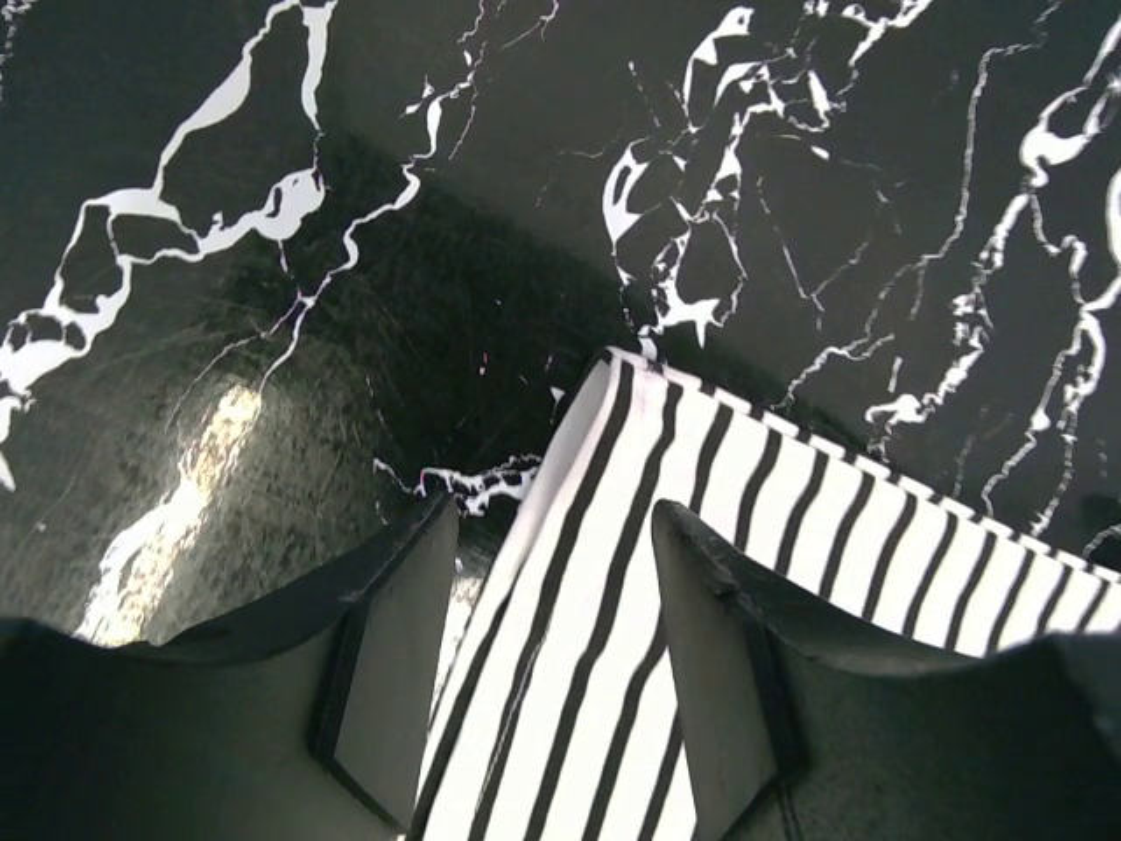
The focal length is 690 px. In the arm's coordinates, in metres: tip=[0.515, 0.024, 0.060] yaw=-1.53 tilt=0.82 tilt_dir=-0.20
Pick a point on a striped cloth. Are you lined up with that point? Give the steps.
Striped cloth: at (554, 743)
Spot straight below the gripper: (514, 481)
Offset right in the picture ≈ 0.014 m
Offset up in the picture ≈ -0.082 m
Picture right, in the arm's axes = (cos(yaw), sin(yaw)) = (cos(-1.53), sin(-1.53)) = (0.041, -0.999)
Picture up, in the arm's axes = (-sin(yaw), cos(yaw)) = (0.999, 0.041)
Move = offset right * picture right + offset up * picture up = 0.014 * (0.041, -0.999) + (-0.082) * (0.999, 0.041) = (-0.081, -0.017) m
Goal = tip + move = (0.515, 0.024) + (-0.081, -0.017) = (0.434, 0.007) m
Length of the move = sqrt((-0.081)^2 + (-0.017)^2) = 0.083 m
Lined up (within 0.02 m)? 0.083 >= 0.02, so no
